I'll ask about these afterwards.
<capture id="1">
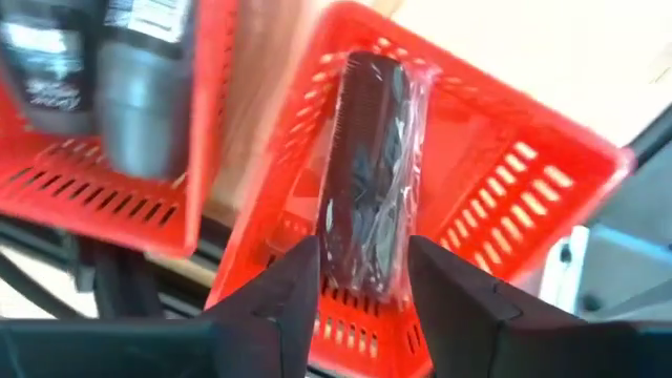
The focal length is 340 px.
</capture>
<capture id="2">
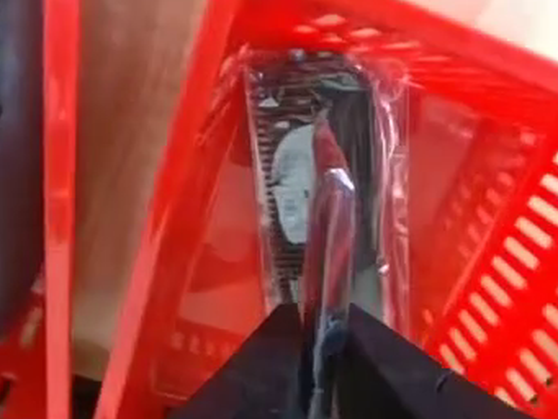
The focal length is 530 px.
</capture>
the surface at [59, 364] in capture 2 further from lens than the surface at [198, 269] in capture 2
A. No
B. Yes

A

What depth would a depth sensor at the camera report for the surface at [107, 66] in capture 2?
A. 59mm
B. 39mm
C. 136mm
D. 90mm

C

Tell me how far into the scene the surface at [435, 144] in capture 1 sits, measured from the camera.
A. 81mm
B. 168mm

B

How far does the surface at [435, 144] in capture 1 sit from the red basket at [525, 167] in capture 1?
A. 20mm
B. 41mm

B

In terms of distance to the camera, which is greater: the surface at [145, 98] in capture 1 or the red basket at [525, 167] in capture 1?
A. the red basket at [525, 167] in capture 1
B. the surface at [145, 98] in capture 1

A

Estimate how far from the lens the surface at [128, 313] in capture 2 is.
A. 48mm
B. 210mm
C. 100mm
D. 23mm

C

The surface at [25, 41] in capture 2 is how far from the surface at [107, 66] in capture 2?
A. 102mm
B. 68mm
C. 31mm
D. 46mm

C

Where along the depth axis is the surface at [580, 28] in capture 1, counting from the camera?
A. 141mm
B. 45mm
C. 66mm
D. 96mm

A

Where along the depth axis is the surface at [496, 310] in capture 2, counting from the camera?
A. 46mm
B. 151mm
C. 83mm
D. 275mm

B

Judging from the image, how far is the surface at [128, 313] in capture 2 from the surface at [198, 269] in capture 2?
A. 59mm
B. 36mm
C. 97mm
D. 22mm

A

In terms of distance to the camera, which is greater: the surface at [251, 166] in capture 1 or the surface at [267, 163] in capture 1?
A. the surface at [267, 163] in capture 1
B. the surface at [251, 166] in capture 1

B

